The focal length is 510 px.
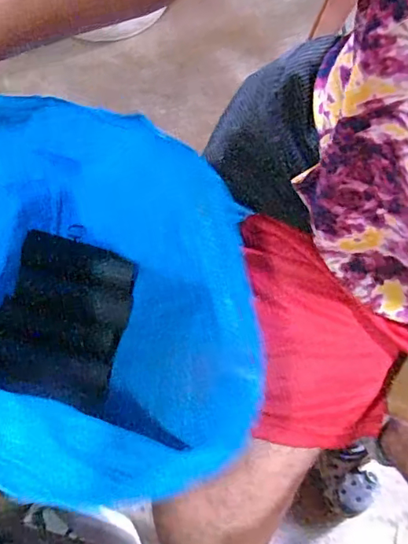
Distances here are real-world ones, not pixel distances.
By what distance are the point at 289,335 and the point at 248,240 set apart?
91mm

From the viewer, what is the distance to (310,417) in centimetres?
47.9

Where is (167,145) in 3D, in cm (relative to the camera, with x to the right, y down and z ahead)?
(-3.2, -10.8, 40.6)

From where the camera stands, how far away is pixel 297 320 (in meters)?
0.470

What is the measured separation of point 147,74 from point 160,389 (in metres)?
0.738

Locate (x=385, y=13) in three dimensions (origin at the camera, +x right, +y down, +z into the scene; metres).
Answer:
(0.082, -0.121, 0.232)

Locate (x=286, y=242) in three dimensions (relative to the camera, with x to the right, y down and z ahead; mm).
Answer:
(71, -33, 487)

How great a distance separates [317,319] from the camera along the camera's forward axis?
475 millimetres

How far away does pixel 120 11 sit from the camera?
0.359 meters

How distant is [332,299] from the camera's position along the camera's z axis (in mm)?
482

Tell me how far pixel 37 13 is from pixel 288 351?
338 mm

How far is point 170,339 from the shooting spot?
50.9cm

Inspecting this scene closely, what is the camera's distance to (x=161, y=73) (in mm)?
1044

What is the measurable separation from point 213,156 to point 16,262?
37.6 cm

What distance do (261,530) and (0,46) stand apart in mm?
431

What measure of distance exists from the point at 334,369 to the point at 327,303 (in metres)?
0.057

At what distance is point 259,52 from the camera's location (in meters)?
1.102

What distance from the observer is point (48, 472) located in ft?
1.177
